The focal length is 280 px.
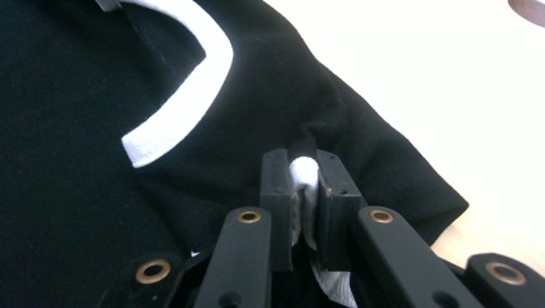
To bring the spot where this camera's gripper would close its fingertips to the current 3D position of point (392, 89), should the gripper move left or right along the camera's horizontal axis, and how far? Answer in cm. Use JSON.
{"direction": "right", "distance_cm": 6.4}

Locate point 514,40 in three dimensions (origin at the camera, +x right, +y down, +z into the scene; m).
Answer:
(0.190, -0.090, 0.217)

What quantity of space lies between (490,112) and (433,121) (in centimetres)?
4.4

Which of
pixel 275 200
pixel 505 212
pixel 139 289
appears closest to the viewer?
pixel 139 289

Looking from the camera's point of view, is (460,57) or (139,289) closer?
(139,289)

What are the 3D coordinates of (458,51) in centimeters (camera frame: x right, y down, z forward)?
(13.3, -7.3, 19.7)

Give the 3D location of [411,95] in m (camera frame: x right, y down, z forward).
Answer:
(0.084, -0.036, 0.167)

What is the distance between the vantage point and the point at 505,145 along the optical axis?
15.8cm

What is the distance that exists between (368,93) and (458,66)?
80 millimetres

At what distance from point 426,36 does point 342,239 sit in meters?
0.19

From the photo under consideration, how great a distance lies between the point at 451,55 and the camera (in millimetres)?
194

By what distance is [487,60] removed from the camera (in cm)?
19.7

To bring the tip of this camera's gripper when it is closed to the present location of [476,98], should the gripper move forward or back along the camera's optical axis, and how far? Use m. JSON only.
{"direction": "forward", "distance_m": 0.063}

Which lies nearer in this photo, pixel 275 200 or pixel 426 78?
pixel 275 200

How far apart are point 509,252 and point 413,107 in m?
0.08

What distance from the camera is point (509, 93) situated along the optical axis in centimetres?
18.3

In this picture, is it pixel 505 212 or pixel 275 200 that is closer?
pixel 275 200

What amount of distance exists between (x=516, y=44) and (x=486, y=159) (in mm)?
131

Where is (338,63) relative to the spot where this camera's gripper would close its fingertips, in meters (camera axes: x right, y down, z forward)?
(0.032, -0.064, 0.059)

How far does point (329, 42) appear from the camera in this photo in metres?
0.18

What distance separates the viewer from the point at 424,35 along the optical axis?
0.662 ft

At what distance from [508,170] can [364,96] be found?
86mm

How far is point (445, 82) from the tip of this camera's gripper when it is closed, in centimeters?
13.4

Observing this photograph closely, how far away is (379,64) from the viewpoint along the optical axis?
177 millimetres

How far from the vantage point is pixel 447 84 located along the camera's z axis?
177mm

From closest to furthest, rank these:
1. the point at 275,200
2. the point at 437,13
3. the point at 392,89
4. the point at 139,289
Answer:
the point at 139,289
the point at 275,200
the point at 392,89
the point at 437,13

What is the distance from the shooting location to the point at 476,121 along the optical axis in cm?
16.4
